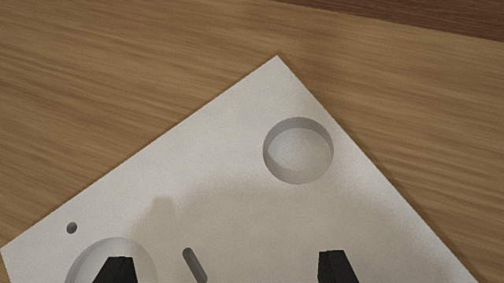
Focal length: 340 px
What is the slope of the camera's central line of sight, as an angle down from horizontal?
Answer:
about 69°
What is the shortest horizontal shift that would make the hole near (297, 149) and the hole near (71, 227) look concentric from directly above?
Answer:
about 114 mm
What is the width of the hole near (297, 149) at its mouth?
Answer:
about 33 mm
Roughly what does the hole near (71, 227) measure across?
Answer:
about 6 mm
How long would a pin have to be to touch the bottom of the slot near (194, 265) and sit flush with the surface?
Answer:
about 9 mm
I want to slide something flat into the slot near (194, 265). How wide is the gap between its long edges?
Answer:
about 5 mm
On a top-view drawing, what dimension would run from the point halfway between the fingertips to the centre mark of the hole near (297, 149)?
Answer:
about 56 mm
